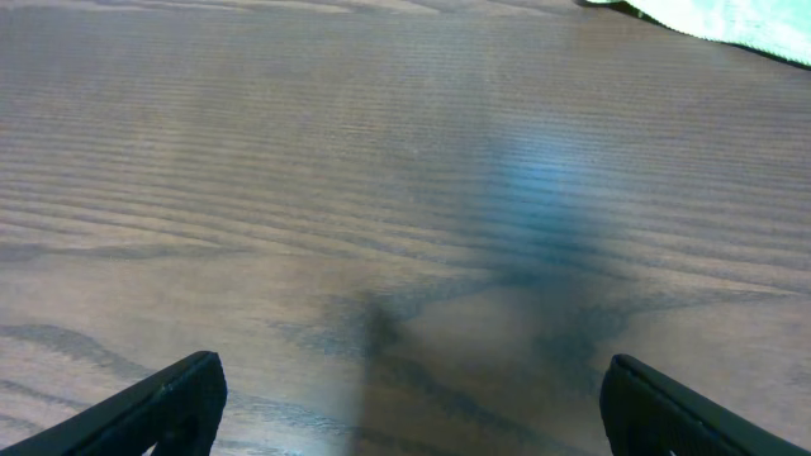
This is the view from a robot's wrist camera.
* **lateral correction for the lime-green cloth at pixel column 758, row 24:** right: 21.0 centimetres
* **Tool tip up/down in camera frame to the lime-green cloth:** up
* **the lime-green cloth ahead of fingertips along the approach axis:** 20.3 centimetres
